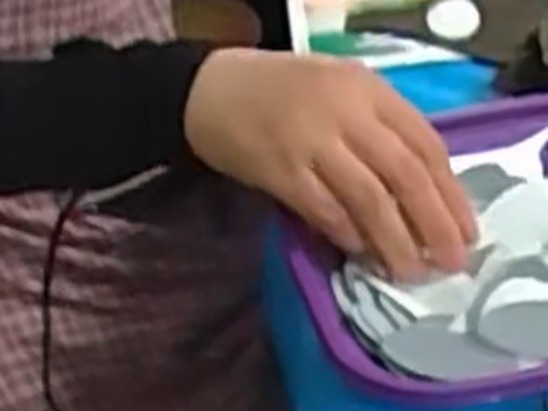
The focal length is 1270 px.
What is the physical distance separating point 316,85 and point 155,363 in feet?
1.285

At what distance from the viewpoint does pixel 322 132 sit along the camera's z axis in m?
0.541

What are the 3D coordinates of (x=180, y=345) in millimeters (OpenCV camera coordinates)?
(-65, 98, 891)

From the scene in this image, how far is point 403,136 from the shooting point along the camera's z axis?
538 millimetres

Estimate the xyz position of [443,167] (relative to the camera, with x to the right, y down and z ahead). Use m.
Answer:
(0.070, -0.016, 0.550)

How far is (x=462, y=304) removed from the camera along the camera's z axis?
1.752 feet

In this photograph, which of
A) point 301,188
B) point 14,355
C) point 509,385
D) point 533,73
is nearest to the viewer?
point 509,385

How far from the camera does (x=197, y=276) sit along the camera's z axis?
0.894 metres

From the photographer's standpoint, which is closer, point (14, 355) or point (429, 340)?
point (429, 340)

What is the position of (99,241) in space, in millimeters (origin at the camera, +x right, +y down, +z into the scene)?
(-121, 25, 879)

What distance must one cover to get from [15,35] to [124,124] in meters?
0.246

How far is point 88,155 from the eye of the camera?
2.031 ft

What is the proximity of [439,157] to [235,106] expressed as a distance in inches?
3.48

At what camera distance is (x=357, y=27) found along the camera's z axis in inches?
32.04

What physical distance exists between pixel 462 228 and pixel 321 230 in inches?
2.95

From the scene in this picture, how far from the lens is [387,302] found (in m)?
0.535

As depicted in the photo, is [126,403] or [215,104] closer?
[215,104]

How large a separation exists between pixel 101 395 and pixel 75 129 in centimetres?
31.7

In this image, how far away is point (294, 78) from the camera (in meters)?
0.554

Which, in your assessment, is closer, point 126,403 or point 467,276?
point 467,276

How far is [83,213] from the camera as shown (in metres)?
0.872

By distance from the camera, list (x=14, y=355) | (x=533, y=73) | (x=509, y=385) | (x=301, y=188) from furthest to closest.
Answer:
1. (x=14, y=355)
2. (x=533, y=73)
3. (x=301, y=188)
4. (x=509, y=385)

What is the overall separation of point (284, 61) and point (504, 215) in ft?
0.394
